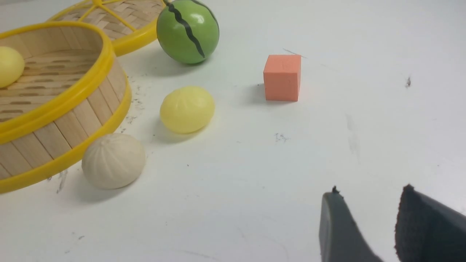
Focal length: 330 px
Which way across the photo must the green watermelon ball be dragged so that it reaches the woven lid? Answer right or left. -> left
Imagine the robot picked up the orange cube @ (x=283, y=76) and placed it at the woven lid. Would it have moved the object closer to the camera or farther from the camera? -> farther
Getting the green watermelon ball to the steamer basket @ (x=54, y=135) means moving it which way on screen, right or left? -> left
If the robot picked up the orange cube @ (x=283, y=76), would it need to carry it left or right to reach the woven lid? -> left
Can you confirm whether the orange cube @ (x=283, y=76) is narrower than 2 cm? (Y/N) -> N
Judging by the image, which way, down or up, should the green watermelon ball go to reach the steamer basket @ (x=54, y=135)? -> down
